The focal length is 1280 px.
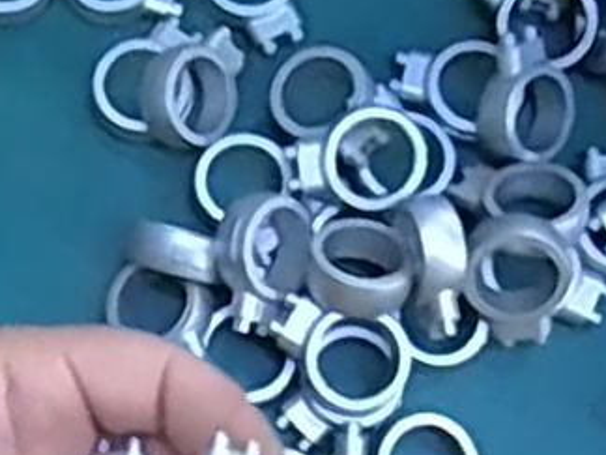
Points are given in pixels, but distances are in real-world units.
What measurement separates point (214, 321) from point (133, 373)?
0.069 m

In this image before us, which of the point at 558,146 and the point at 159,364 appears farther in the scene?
the point at 558,146

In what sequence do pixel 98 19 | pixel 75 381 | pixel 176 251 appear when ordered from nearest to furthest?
1. pixel 75 381
2. pixel 176 251
3. pixel 98 19

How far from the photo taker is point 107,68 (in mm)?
332

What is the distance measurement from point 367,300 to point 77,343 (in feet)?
0.278

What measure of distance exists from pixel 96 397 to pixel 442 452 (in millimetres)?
107

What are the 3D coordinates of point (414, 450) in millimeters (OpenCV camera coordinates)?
(28, 55, 321)

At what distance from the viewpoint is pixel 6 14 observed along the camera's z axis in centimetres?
33.6

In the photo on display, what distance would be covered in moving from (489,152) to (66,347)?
138mm

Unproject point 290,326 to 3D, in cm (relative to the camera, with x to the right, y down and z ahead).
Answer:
(-0.3, 2.4, 30.9)

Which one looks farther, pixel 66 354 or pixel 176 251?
pixel 176 251

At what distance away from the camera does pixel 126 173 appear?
1.093 ft

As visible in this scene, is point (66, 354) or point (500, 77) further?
point (500, 77)

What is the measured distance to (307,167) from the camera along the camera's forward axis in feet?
1.055

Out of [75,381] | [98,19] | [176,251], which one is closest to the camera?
[75,381]

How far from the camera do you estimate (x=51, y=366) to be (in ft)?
0.809

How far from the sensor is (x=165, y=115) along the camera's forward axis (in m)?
0.325

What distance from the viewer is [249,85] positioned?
34.2 centimetres

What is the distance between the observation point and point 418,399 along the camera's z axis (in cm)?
32.8

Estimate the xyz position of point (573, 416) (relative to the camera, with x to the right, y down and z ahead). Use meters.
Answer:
(0.068, 0.048, 0.333)

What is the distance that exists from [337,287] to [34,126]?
91 mm

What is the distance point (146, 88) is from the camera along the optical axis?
324mm

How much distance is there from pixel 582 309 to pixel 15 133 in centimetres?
15.2
